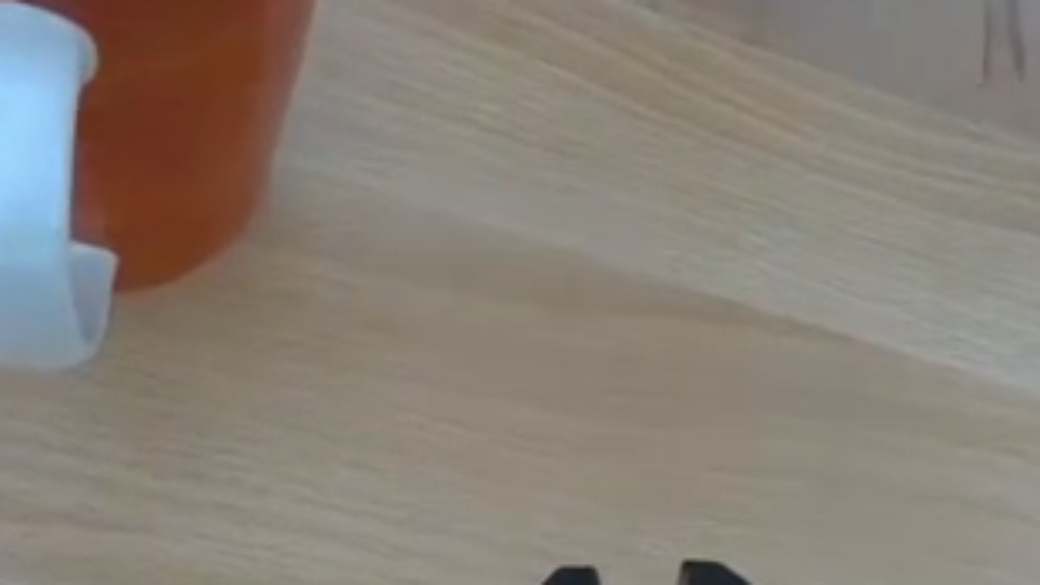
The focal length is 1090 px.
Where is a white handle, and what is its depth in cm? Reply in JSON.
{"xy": [15, 185], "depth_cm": 13.4}
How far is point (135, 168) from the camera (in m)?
0.185
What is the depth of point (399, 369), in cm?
25.1
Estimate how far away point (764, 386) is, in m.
0.277
